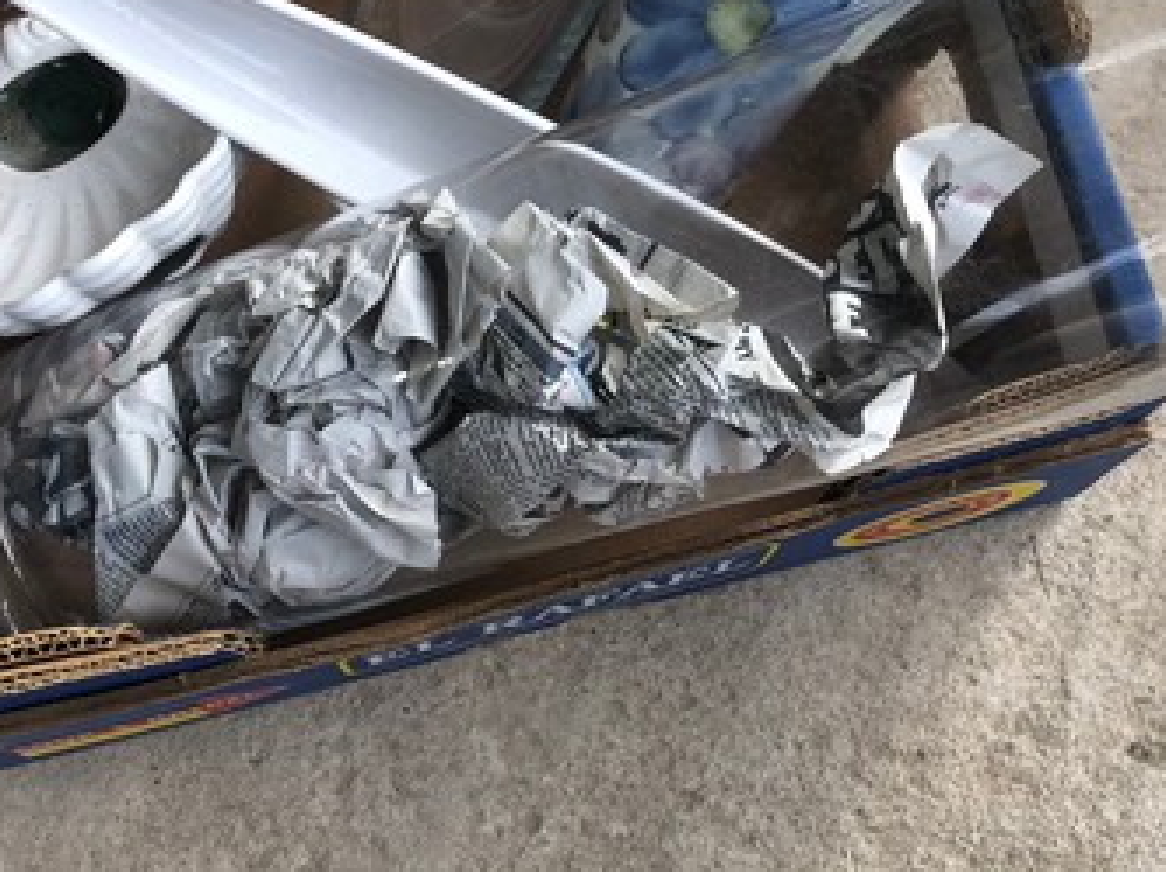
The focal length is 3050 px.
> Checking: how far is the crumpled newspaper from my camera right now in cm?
99.8cm.
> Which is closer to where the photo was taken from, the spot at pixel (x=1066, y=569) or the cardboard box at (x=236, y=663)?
The cardboard box at (x=236, y=663).
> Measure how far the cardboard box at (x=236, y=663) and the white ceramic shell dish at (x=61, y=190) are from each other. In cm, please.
19.5cm.
